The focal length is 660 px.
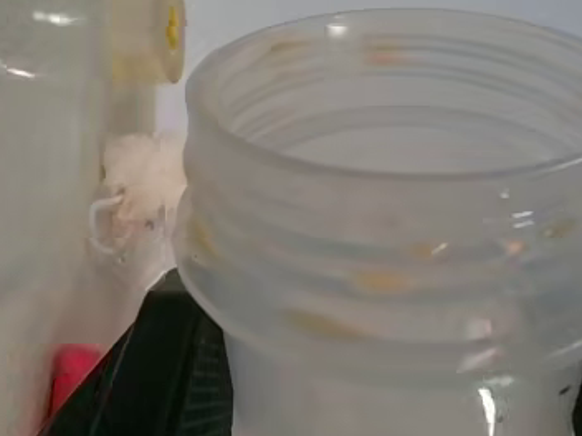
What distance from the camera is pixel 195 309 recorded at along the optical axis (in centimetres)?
7.3

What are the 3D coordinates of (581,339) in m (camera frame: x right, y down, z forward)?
(0.033, 0.014, 0.072)

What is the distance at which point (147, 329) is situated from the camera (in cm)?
7.1

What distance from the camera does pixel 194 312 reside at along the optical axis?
0.238 feet

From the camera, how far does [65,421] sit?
6.4 centimetres

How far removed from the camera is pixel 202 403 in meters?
0.069

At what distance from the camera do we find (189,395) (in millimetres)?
65

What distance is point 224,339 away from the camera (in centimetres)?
7.5

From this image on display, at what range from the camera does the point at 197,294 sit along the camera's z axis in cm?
7.6

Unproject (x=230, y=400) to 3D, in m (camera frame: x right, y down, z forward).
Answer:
(-0.007, 0.022, 0.078)

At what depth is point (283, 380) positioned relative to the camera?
74 millimetres
